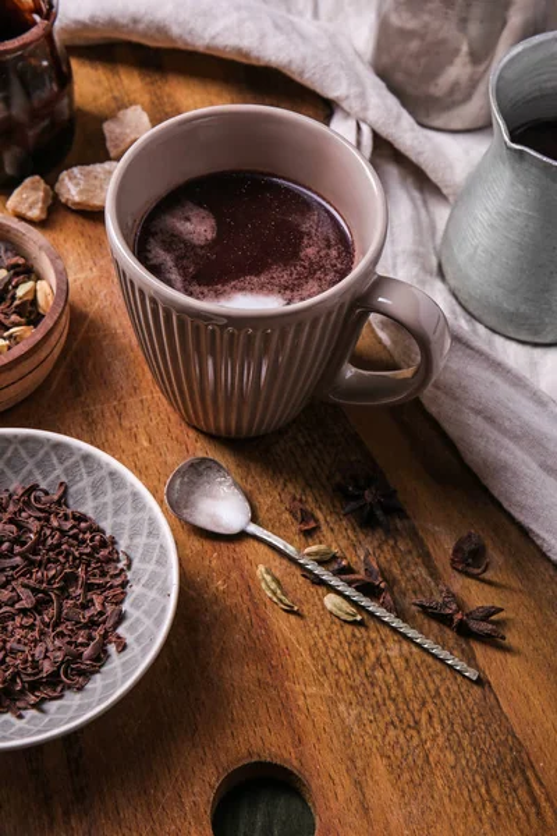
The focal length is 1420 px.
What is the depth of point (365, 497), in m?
0.53
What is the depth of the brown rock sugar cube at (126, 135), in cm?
60.2
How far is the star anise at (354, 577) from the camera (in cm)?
50.9
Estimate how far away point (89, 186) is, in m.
0.58
